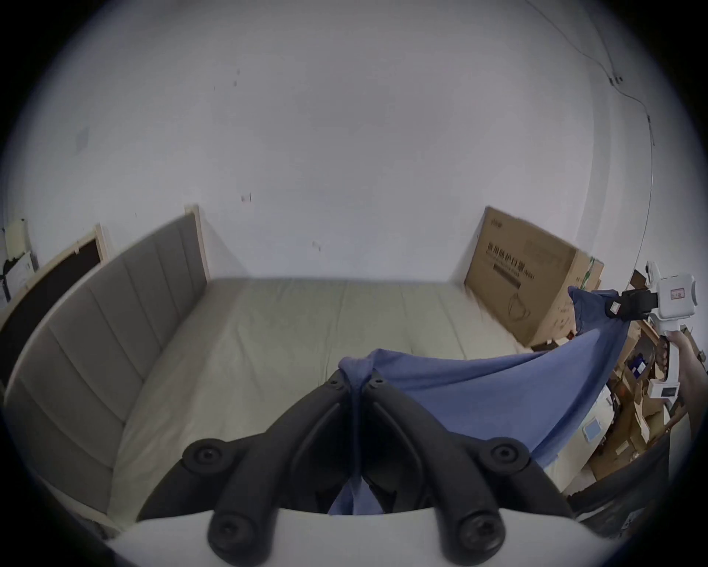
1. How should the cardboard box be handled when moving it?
Support it from underneath with both hands
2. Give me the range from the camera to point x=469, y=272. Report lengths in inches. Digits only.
46.9
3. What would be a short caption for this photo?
Two grippers stretching fabric over a bed
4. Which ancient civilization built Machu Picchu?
The Inca civilization built Machu Picchu in the 15th century.
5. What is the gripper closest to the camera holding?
A blue cloth
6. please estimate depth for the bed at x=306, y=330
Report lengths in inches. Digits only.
28.6
